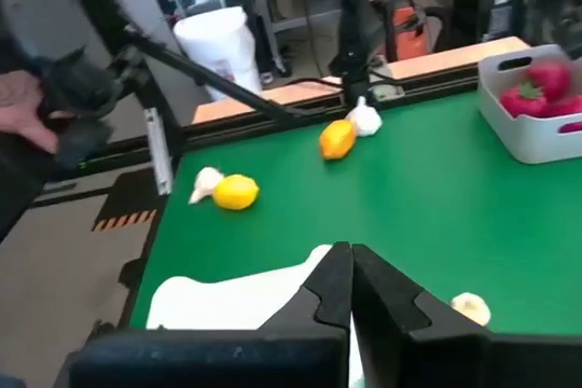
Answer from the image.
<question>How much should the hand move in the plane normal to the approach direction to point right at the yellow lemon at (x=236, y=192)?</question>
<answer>Move the gripper 5.3 in left and 4.7 in down.</answer>
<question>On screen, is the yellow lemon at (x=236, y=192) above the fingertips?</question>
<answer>Yes.</answer>
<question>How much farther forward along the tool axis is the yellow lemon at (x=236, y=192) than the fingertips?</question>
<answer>15.2 in.</answer>
